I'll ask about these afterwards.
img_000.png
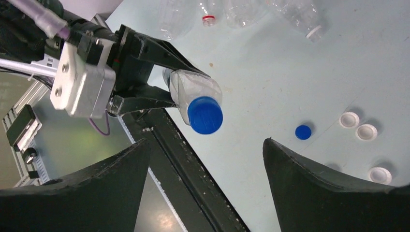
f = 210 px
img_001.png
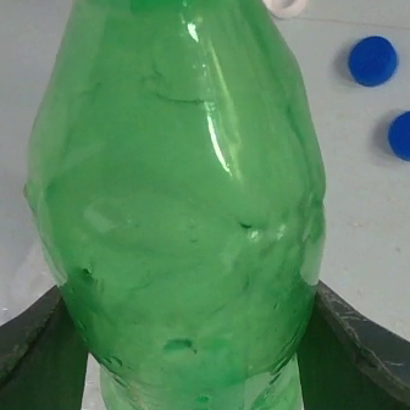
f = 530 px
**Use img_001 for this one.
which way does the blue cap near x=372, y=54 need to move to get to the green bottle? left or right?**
left

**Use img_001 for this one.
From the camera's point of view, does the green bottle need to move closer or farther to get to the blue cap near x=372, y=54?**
farther

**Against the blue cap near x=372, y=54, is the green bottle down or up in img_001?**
down

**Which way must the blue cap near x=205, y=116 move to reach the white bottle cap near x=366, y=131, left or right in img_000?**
right

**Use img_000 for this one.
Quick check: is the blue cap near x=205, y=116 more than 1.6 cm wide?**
yes

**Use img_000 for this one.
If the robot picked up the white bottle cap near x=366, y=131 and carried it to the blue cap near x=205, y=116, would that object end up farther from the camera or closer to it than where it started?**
closer

